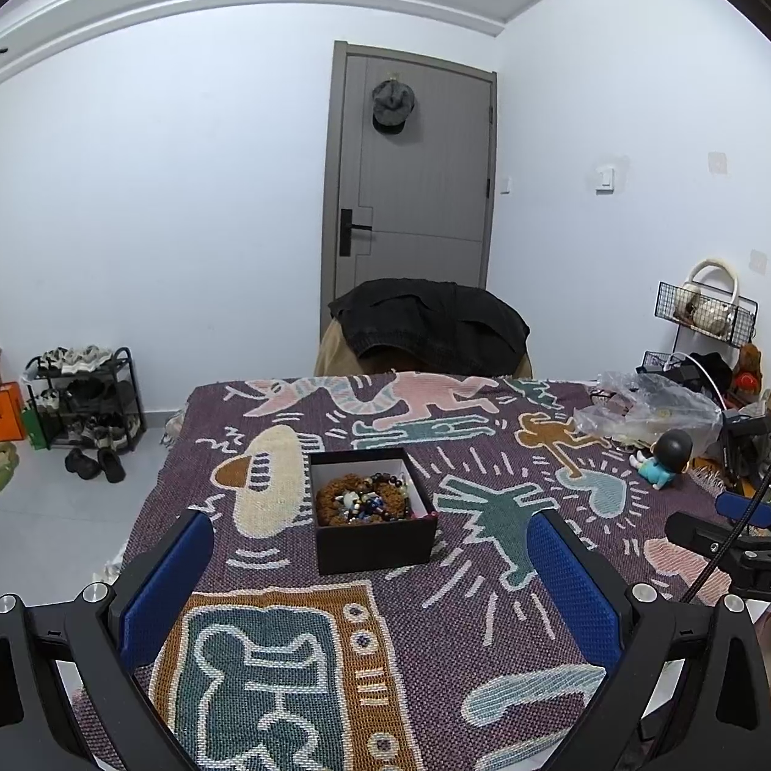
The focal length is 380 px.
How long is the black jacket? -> Around 48.4 centimetres.
